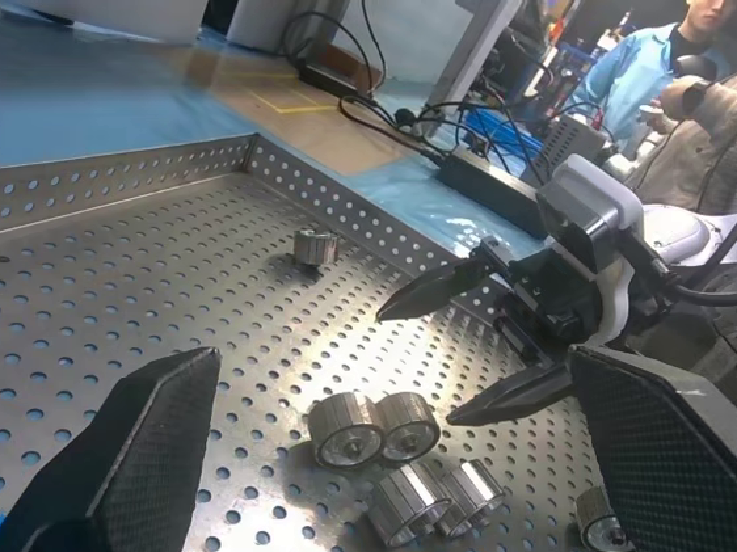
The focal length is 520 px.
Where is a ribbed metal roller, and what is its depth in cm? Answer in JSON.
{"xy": [408, 501], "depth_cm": 21.5}
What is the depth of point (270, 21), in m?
0.964
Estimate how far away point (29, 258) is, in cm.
26.6
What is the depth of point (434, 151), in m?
0.968
